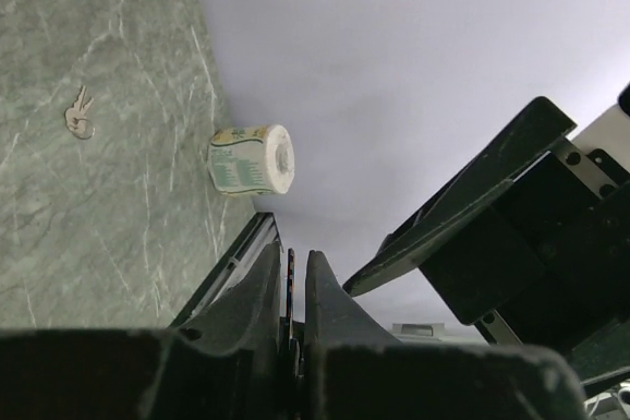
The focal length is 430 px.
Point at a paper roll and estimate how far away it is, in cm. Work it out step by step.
Pixel: (251, 158)
Endpoints: (208, 162), (293, 158)
Size in the image = sqrt((293 - 208)^2 + (162 - 158)^2) = 85 px
Real size: about 12.4 cm
Distance = focal length * real size / size in the image = 430 * 12.4 / 85 = 62.7 cm
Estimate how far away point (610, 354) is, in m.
0.152
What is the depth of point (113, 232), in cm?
43.2
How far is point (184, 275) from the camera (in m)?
0.545
